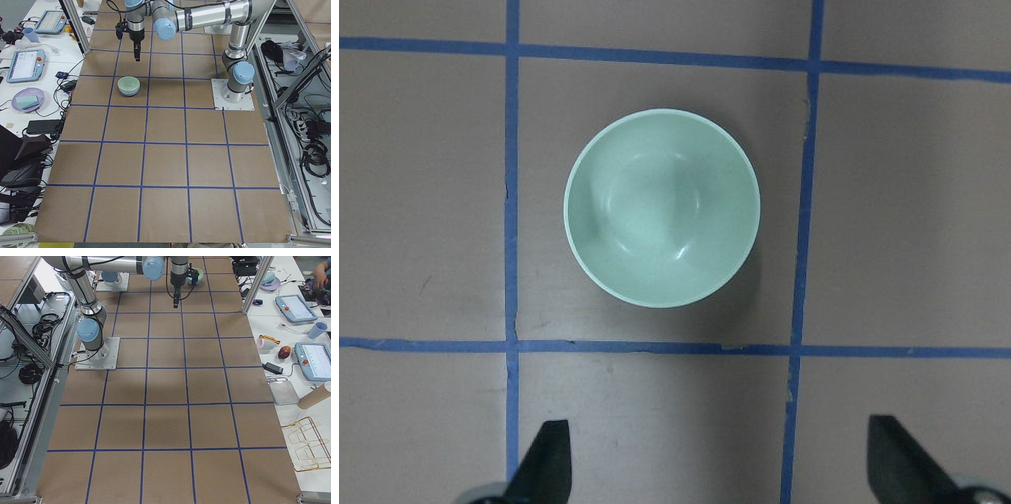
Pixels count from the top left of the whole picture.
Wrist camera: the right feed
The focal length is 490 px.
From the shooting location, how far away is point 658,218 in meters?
0.396

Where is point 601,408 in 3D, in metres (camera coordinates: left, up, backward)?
(0.065, -0.133, -0.420)

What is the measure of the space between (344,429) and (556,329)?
0.199m

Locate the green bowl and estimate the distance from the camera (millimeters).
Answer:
(662, 207), 394 millimeters

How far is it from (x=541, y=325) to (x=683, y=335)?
0.120 metres

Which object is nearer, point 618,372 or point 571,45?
point 571,45

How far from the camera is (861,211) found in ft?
1.357

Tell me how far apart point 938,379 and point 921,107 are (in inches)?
9.37

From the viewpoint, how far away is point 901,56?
0.400 metres

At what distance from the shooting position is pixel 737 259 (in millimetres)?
357

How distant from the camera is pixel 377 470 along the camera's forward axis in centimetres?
41.6

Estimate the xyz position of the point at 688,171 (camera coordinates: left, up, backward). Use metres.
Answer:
(-0.009, 0.066, -0.387)

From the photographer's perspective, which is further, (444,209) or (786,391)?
(786,391)

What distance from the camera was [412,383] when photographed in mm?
409

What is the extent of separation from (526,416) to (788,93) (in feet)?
1.146

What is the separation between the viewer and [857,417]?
1.423 ft

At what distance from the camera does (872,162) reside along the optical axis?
40.9 cm
